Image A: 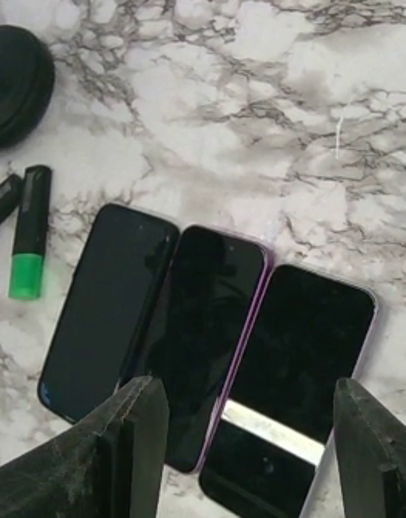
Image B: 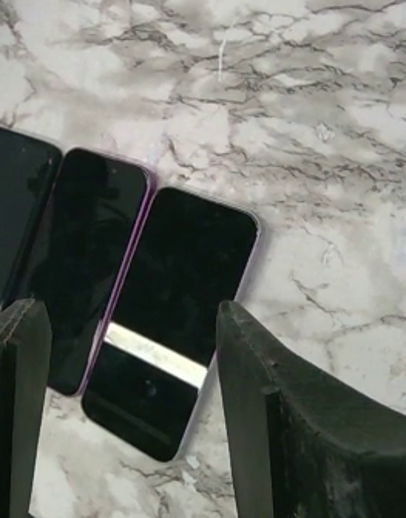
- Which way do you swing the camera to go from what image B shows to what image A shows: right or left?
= left
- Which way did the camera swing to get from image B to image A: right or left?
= left
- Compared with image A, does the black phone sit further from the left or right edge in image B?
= right
